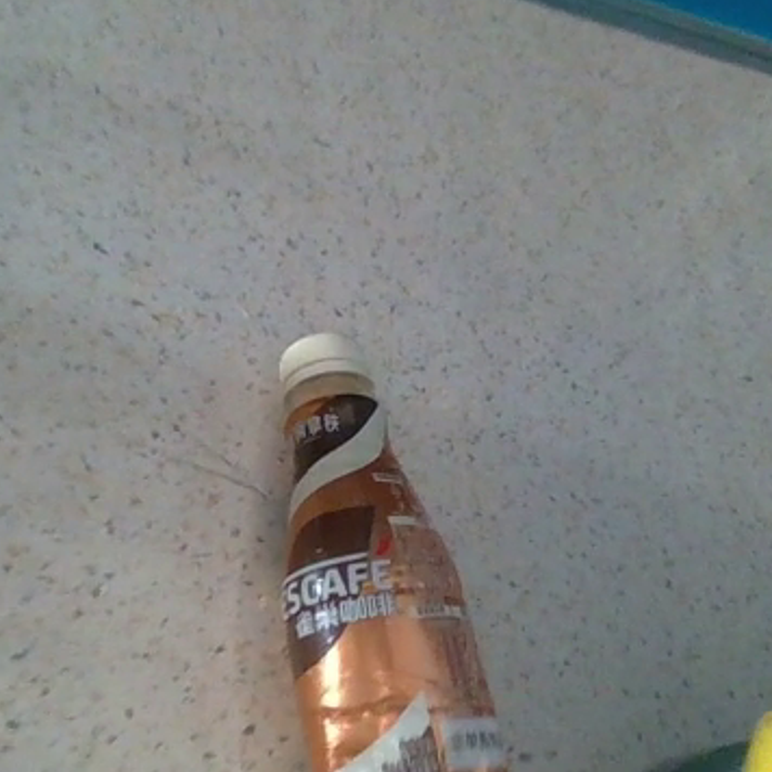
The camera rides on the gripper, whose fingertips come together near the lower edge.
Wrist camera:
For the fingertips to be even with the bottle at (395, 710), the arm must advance eleven centimetres.
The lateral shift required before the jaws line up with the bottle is two centimetres to the right.
